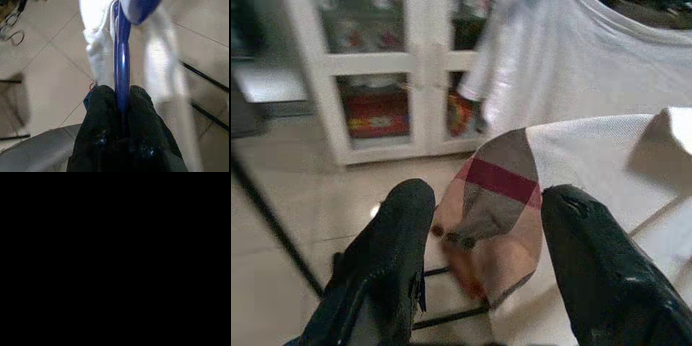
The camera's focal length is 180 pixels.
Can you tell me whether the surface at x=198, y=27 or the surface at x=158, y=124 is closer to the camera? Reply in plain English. From the camera's viewpoint, the closer of the surface at x=198, y=27 and the surface at x=158, y=124 is the surface at x=158, y=124.
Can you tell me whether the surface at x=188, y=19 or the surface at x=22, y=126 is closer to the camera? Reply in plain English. From the camera's viewpoint, the closer of the surface at x=188, y=19 and the surface at x=22, y=126 is the surface at x=188, y=19.
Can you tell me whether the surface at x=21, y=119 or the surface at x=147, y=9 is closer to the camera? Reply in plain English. From the camera's viewpoint, the closer of the surface at x=21, y=119 and the surface at x=147, y=9 is the surface at x=147, y=9.
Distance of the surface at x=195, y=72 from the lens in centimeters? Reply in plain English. Relative to the camera, the surface at x=195, y=72 sits at a depth of 86.9 cm.
